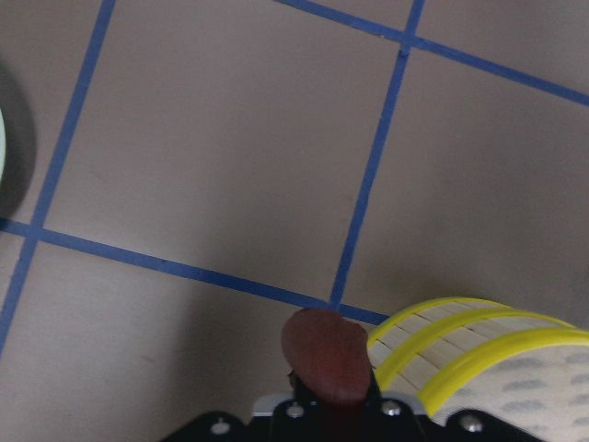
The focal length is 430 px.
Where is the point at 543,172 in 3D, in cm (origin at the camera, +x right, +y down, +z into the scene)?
(22.0, -4.3, 38.1)

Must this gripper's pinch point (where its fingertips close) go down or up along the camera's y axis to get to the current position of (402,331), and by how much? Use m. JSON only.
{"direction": "down", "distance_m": 0.026}

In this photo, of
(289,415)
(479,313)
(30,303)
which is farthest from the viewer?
(30,303)

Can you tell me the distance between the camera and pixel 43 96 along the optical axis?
33.2 cm

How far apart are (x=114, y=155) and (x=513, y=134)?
0.341 m

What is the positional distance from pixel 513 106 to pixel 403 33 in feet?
0.389

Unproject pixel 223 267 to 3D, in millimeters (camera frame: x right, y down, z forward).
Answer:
(-61, 38, 345)

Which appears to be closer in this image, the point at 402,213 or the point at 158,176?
the point at 158,176

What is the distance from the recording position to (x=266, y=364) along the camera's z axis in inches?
13.60

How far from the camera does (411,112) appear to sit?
0.369m

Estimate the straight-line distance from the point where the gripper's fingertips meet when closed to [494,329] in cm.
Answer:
15.9

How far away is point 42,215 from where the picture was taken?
32.9 centimetres

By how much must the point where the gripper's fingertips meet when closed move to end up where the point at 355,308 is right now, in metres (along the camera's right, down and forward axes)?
(0.036, 0.016, 0.196)

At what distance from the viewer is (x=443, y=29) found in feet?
1.231

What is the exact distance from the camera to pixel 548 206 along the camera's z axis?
381 mm

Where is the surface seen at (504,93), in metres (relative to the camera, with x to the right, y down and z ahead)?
(0.184, -0.113, 0.380)

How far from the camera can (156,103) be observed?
34.3 cm

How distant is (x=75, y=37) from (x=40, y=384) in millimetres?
272

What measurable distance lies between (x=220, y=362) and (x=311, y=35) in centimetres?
28.1

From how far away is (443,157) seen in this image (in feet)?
1.217

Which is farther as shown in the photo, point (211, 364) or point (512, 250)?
point (512, 250)

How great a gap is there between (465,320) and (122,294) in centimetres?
25.6

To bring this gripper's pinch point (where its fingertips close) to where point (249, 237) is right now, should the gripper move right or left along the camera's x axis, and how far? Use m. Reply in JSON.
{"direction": "left", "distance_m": 0.052}

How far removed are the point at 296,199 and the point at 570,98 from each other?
0.269 metres

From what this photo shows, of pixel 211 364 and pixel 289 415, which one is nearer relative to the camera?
pixel 289 415

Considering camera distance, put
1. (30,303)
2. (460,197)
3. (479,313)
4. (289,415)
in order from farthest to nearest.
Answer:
(460,197) → (30,303) → (479,313) → (289,415)

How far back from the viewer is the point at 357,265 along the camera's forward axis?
35.8cm
